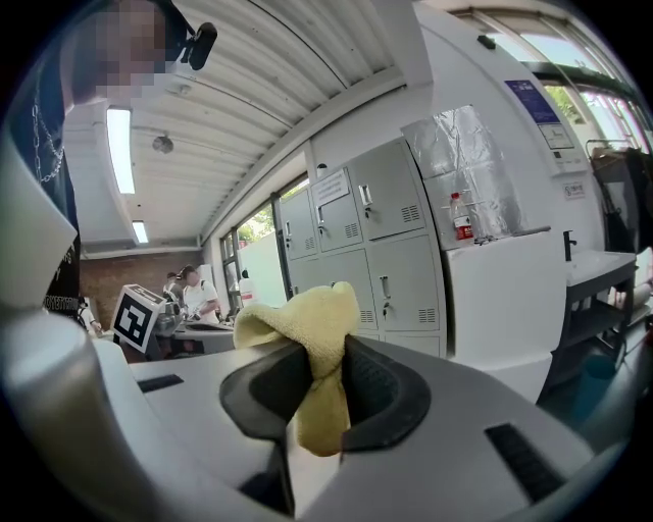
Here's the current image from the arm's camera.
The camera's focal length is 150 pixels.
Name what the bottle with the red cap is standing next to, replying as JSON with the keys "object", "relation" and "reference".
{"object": "bottle with red cap", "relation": "next to", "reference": "silver foil-like sheet"}
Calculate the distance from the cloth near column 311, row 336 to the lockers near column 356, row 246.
approximately 70.8 centimetres
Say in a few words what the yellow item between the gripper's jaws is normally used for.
Wiping and cleaning surfaces
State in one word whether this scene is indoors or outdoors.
Indoors
